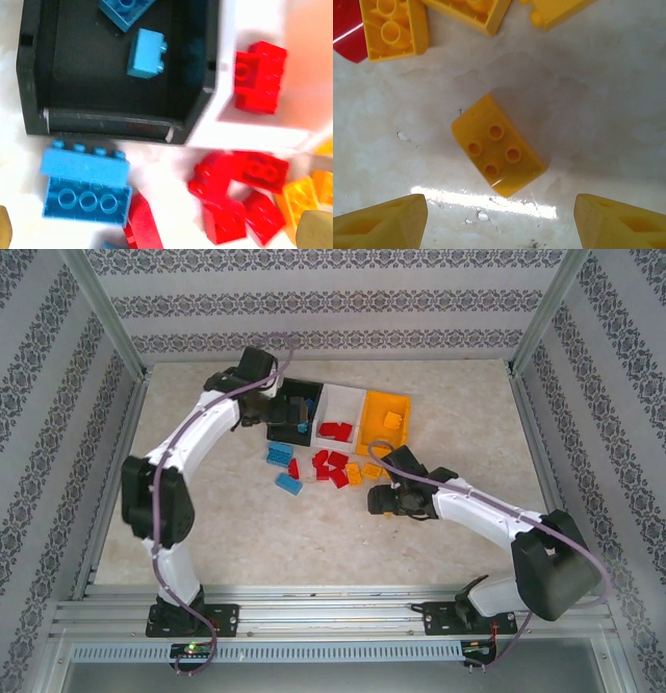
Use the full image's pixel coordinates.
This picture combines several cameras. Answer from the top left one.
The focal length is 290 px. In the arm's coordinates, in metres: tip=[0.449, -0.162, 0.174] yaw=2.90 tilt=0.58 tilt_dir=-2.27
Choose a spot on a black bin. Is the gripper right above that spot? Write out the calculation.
Black bin: pixel (33, 49)
Spot straight below the gripper: (106, 171)
Gap right in the picture: about -0.048 m
Gap up in the picture: about 0.076 m
Picture right, in the arm's axes = (cos(yaw), sin(yaw)) = (cos(2.90), sin(2.90)) = (-0.971, 0.239)
Picture up, in the arm's axes = (-sin(yaw), cos(yaw)) = (-0.239, -0.971)
Move = gap right * picture right + gap up * picture up = -0.048 * (-0.971, 0.239) + 0.076 * (-0.239, -0.971) = (0.028, -0.085) m
Target = tip + move = (0.449, -0.162) + (0.028, -0.085) = (0.477, -0.247) m
Distance to move = sqrt(0.028^2 + (-0.085)^2) = 0.089 m
Lined up (within 0.02 m)? 0.089 >= 0.02, so no
